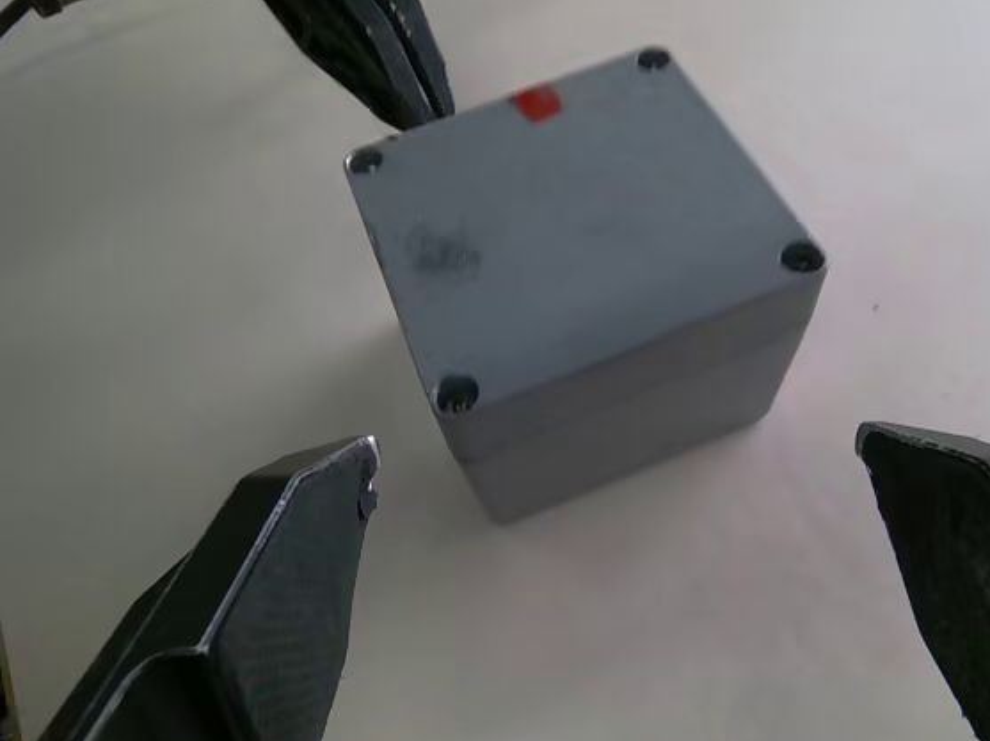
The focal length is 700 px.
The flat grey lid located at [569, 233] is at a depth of 12.8 centimeters.
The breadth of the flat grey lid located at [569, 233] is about 7.2 centimeters.
